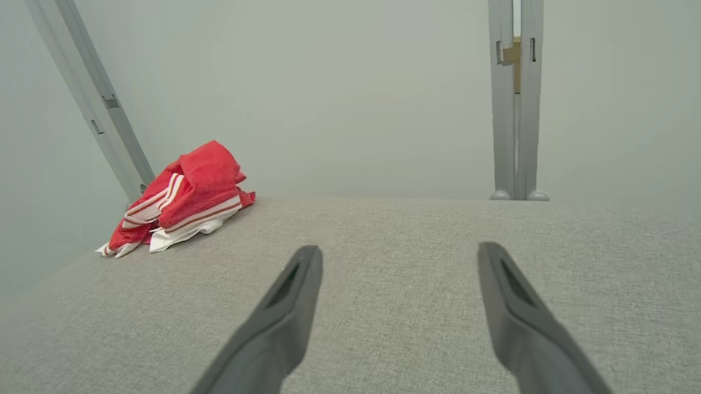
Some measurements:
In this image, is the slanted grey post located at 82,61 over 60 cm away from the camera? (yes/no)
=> Yes.
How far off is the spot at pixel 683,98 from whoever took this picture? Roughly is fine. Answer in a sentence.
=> The distance between the lens and the spot at pixel 683,98 is 53 cm.
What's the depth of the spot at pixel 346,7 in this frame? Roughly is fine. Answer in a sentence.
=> The range from the camera to the spot at pixel 346,7 is 71 cm.
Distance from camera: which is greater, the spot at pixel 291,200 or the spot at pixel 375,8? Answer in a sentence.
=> Measured from the camera, the farther of the spot at pixel 291,200 and the spot at pixel 375,8 is the spot at pixel 375,8.
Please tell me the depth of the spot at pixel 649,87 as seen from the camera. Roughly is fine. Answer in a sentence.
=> The z-distance from the camera to the spot at pixel 649,87 is 54 cm.
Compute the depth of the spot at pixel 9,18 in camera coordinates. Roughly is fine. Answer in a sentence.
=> The spot at pixel 9,18 is at a depth of 84 cm.
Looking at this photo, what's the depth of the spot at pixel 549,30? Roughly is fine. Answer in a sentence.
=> Relative to the camera, the spot at pixel 549,30 sits at a depth of 58 cm.
